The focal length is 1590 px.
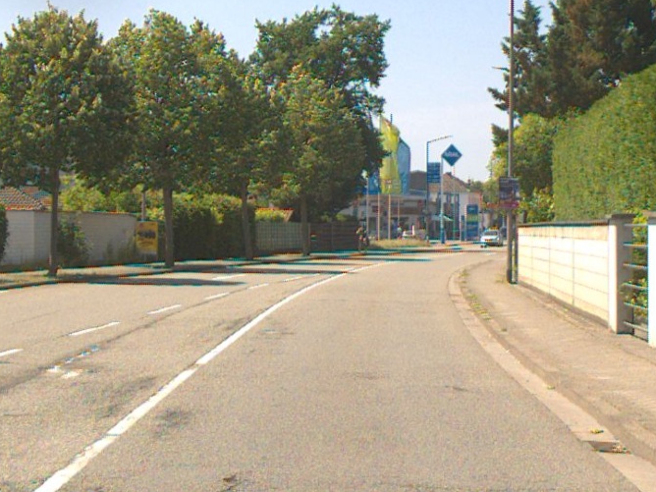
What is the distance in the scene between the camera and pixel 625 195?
1055 inches

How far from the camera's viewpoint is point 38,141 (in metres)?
42.9

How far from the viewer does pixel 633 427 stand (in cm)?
1192

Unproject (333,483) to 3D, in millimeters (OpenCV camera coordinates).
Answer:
(34, 1368, 9589)

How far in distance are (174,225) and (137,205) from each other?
1.88 metres

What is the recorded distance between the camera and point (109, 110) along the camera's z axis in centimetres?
4326

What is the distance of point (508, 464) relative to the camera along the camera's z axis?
1032 cm

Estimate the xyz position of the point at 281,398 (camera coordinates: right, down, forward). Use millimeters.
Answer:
(-420, 1309, 14366)

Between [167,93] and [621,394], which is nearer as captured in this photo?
[621,394]

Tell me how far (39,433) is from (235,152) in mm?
56007

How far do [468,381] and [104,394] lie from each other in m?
3.75

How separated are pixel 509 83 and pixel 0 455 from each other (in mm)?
53982

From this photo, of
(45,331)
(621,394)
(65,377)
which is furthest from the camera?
(45,331)

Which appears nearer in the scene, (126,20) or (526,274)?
(526,274)

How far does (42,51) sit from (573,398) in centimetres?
3185

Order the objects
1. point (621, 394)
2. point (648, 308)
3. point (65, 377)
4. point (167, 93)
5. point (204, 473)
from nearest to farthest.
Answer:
point (204, 473), point (621, 394), point (65, 377), point (648, 308), point (167, 93)

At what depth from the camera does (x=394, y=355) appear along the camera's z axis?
19378 mm

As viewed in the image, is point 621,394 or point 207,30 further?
point 207,30

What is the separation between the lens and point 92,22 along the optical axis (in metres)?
44.7

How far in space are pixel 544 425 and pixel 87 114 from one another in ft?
105

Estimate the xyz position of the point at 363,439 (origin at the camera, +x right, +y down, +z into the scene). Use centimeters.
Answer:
(26, 135, 1165)

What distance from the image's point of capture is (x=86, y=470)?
9.97 meters

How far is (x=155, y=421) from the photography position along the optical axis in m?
12.5
